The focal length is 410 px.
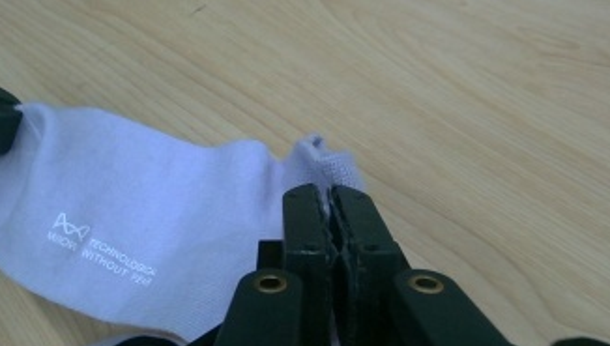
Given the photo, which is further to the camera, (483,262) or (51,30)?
(51,30)

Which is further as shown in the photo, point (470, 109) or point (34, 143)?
point (470, 109)

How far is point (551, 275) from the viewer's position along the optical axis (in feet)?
0.57

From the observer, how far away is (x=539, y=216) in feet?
0.63

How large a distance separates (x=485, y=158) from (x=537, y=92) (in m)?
0.06

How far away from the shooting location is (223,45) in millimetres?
274

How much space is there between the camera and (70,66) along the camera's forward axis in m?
0.27

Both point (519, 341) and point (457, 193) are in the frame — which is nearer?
point (519, 341)

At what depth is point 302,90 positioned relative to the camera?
9.68 inches

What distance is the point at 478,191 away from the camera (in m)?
0.20

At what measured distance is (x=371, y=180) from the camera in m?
0.21

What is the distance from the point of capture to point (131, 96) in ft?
0.83

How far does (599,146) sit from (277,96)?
0.17m

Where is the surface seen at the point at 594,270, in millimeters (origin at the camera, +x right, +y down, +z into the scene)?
(123, 42, 175)

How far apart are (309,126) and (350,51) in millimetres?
66

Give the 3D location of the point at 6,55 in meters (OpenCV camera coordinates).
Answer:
(-0.215, -0.085, 0.285)

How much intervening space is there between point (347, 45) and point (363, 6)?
0.137 ft
